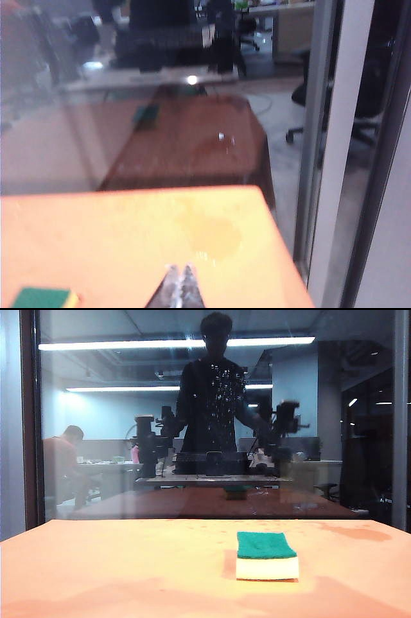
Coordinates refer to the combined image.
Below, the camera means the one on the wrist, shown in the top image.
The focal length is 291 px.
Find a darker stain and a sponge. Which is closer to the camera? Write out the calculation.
Darker stain: pixel (215, 234), depth ≈ 45.4 cm
Sponge: pixel (43, 298), depth ≈ 35.1 cm
Compare the depths: 35.1 < 45.4
Closer to the camera: sponge
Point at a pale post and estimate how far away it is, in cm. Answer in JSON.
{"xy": [327, 161], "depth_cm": 47.2}
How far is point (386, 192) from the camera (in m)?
0.543
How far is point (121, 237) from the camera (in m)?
0.464
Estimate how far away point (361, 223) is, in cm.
59.6
